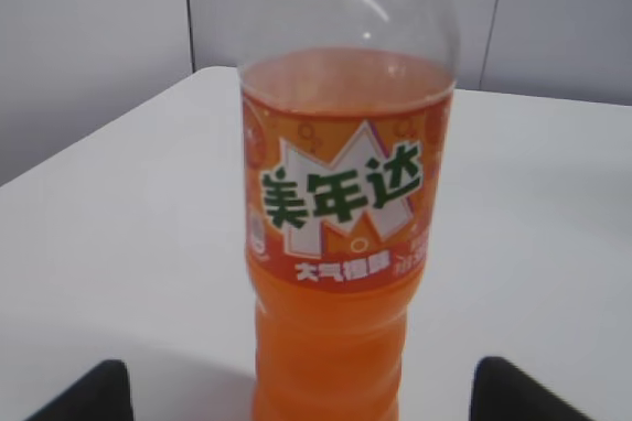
The lateral shift required before the jaws line up with the bottle at x=339, y=324 is 1.3 cm to the right.
The camera sees the bottle at x=339, y=324 at a depth of 16.6 cm.
